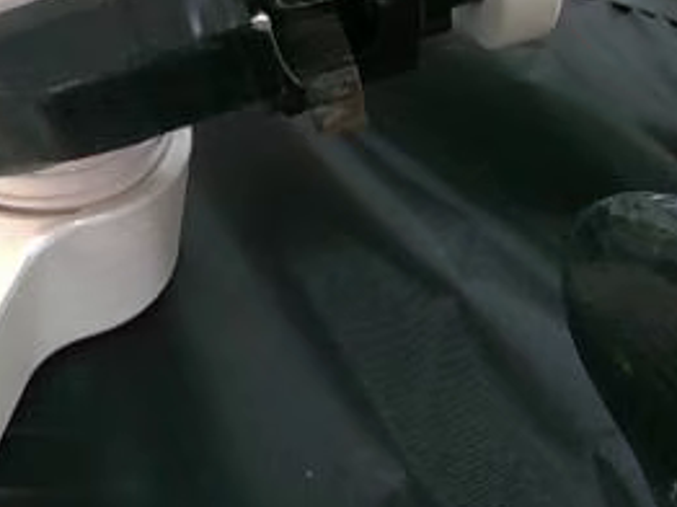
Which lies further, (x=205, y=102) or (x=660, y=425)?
(x=205, y=102)

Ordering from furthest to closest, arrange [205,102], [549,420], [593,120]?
1. [593,120]
2. [549,420]
3. [205,102]

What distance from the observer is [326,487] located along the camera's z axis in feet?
0.62

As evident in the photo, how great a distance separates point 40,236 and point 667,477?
0.396ft

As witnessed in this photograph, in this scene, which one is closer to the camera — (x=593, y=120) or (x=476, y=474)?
(x=476, y=474)

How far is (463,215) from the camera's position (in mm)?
249

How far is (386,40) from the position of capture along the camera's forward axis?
169 mm

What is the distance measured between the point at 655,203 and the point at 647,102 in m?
0.21

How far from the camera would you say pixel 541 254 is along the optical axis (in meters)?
0.25

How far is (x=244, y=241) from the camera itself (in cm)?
22.7

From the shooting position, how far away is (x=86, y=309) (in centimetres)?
19.9

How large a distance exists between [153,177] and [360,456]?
6.2 cm

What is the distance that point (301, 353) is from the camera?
0.21 metres

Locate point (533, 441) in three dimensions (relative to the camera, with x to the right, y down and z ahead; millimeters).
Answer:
(35, 34, 208)

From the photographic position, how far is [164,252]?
0.21m

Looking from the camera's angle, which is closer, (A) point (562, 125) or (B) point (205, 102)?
(B) point (205, 102)

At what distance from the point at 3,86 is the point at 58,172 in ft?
0.11

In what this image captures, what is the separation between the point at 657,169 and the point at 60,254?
0.512 feet

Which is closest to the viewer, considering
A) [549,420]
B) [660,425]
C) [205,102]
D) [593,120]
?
[660,425]

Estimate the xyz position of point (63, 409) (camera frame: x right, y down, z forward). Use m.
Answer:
(-0.050, 0.029, 0.191)

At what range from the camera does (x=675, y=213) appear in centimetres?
9.4

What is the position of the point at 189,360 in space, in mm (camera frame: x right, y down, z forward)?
(-29, 20, 203)

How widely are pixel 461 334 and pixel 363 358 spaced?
22mm
